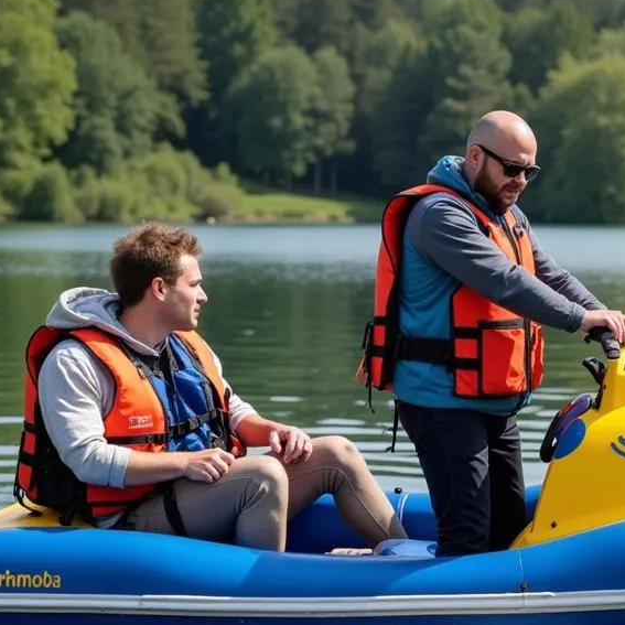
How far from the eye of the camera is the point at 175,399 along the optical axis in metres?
5.57

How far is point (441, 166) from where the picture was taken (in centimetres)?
548

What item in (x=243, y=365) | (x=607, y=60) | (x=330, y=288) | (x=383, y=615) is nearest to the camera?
(x=383, y=615)

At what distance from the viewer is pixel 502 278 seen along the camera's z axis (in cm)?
522

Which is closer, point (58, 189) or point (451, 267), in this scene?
point (451, 267)

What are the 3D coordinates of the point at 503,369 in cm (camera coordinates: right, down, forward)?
(65, 20, 538)

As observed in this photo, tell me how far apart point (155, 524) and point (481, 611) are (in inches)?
47.0

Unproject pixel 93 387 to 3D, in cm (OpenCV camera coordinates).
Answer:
(-73, 25, 532)

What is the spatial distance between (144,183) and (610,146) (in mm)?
19960

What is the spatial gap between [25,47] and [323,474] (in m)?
59.6

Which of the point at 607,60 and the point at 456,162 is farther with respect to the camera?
the point at 607,60

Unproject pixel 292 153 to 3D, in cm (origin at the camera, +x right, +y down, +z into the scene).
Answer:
(-99, -801, 8045)

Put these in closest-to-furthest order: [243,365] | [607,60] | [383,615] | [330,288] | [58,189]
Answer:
[383,615] < [243,365] < [330,288] < [58,189] < [607,60]

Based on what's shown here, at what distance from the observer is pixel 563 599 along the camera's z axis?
17.0 ft

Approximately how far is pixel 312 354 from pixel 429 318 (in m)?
9.50

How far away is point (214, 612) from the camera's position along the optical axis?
5.30m

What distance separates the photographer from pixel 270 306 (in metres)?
20.7

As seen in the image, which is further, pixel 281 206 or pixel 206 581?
pixel 281 206

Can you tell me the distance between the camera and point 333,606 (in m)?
5.24

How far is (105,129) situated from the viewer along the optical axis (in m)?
66.8

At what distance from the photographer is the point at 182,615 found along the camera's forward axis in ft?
17.4

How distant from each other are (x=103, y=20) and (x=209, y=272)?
5234 cm

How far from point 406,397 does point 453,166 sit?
814 mm
